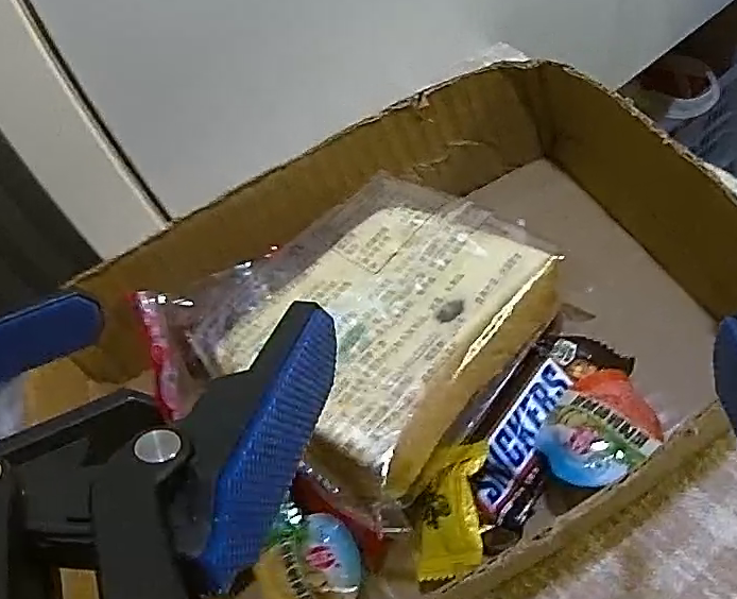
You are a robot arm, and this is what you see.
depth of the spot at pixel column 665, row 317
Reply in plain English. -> In this image, the depth of the spot at pixel column 665, row 317 is roughly 23.8 centimetres.
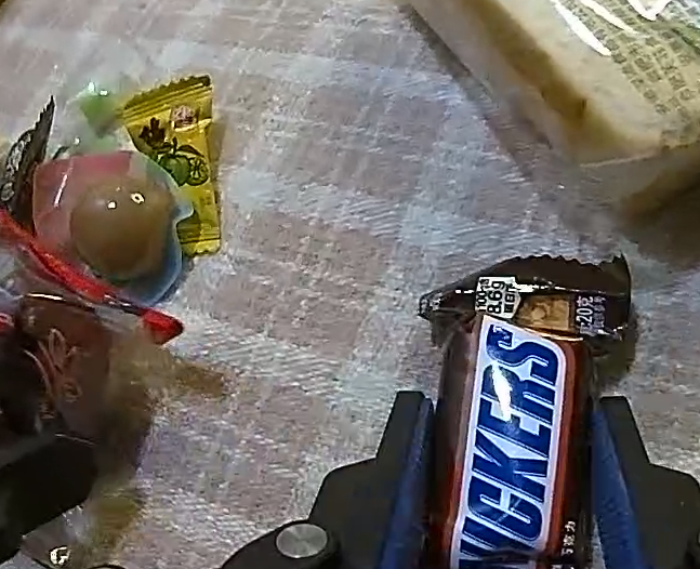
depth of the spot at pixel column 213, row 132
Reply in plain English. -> In this image, the depth of the spot at pixel column 213, row 132 is roughly 17.9 centimetres.
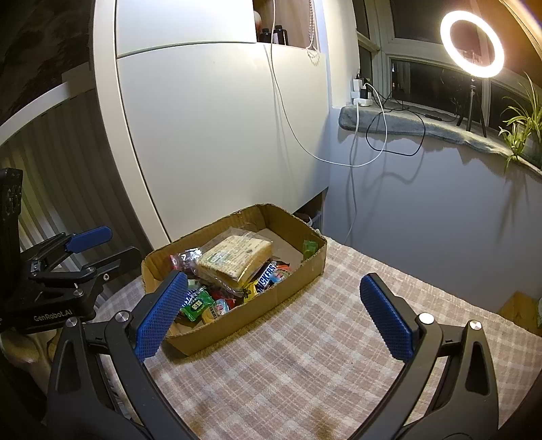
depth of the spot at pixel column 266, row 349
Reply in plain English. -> In this image, the depth of the spot at pixel column 266, row 349 is roughly 22.7 centimetres.
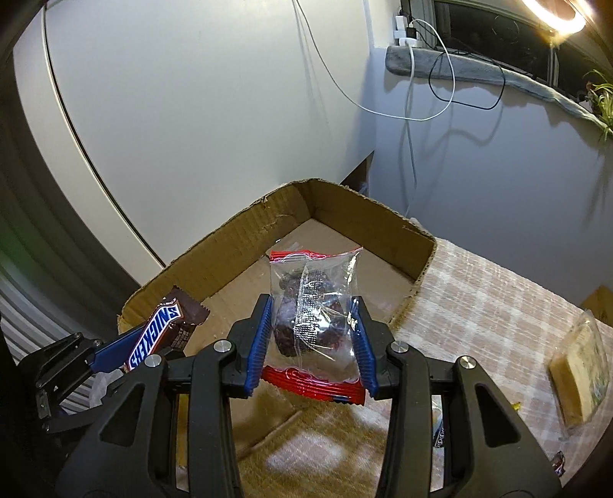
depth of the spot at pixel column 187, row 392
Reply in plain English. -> In this image, the depth of the spot at pixel column 187, row 392 is roughly 6.3 centimetres.
